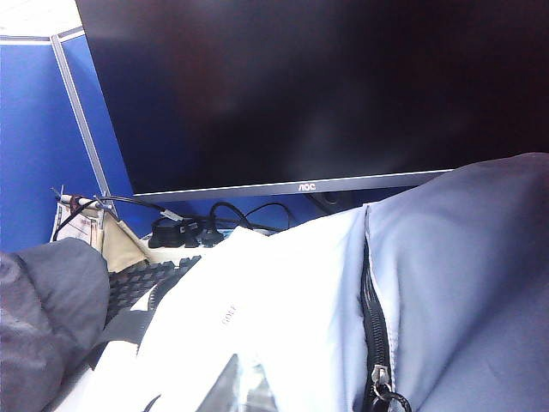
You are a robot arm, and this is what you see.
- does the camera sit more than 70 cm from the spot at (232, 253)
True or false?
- false
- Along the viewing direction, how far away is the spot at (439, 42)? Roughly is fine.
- 40 cm
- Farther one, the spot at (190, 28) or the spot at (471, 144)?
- the spot at (190, 28)
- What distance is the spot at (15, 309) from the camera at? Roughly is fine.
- 42 cm
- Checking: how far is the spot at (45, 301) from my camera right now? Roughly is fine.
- 45 cm
